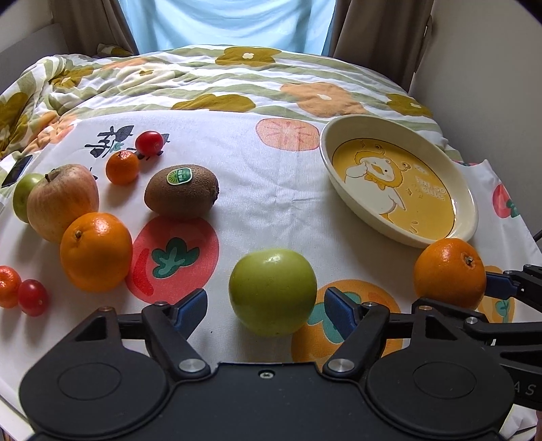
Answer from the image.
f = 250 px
How far away does the cherry tomato at [149, 143] sit from the point where this was shot? A rough figure will do. Write numbers in words.
Answer:
nine inches
How far away does the large orange at [97, 244] sit from the point where this was shot? A rough figure will do. Write numbers in words.
Answer:
five inches
How far away does the kiwi sit from the point where this was shot? A rough figure will do. Write numbers in words.
Answer:
seven inches
How far away does the small green apple at [273, 287] sit from the point where this was shot? A rough figure will do. Write numbers in words.
Answer:
five inches
Is the small green apple at [273, 287]'s width under 1 inch? Reply YES or NO.
Answer:
NO
